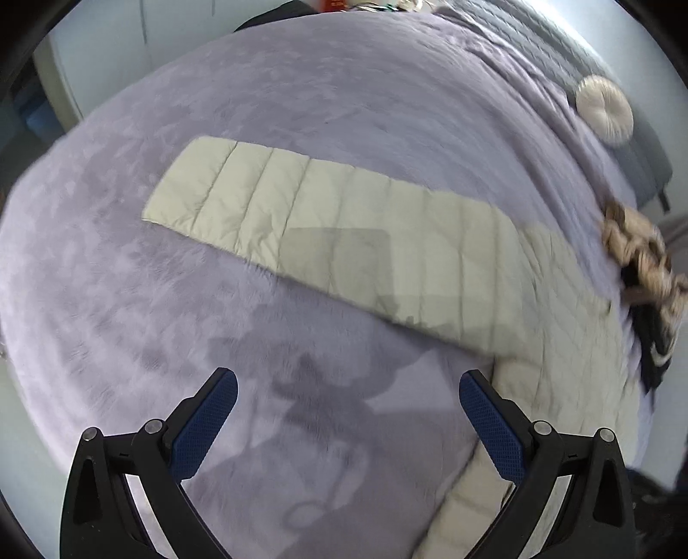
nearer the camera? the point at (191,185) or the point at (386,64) The point at (191,185)
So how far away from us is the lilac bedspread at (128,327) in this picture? 6.4 inches
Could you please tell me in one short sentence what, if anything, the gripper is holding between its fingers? The gripper is not holding anything between its fingers.
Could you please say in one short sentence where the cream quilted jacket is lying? It is lying on the light purple cover.
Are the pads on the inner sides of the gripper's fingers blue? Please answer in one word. Yes
